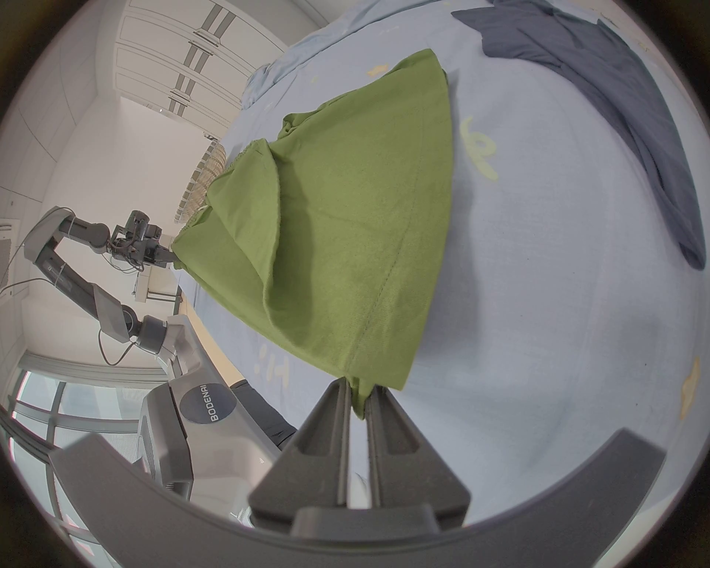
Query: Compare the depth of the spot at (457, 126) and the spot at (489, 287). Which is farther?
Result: the spot at (457, 126)
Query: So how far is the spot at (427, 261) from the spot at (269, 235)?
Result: roughly 14.0cm
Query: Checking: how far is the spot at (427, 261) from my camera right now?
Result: roughly 9.8cm
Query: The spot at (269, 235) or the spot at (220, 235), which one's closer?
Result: the spot at (269, 235)
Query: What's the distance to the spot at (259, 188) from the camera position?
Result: roughly 20.1cm
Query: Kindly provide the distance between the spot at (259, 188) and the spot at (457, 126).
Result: roughly 21.2cm
